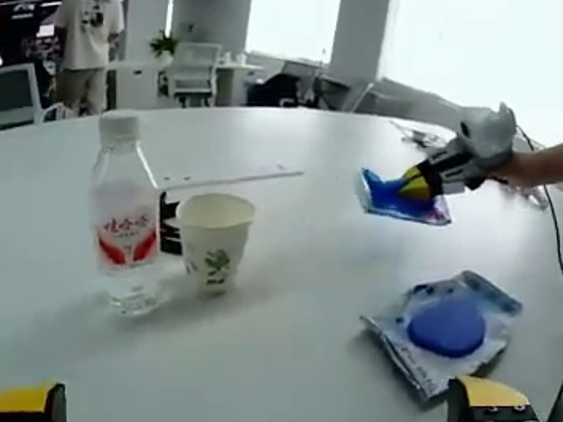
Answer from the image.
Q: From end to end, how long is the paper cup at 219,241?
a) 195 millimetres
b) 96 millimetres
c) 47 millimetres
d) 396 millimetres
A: b
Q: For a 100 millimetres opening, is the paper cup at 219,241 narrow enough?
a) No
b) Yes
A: b
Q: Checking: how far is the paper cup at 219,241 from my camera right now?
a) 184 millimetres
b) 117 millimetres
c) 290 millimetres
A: c
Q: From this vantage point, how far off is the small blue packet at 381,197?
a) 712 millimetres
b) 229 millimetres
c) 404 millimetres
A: c
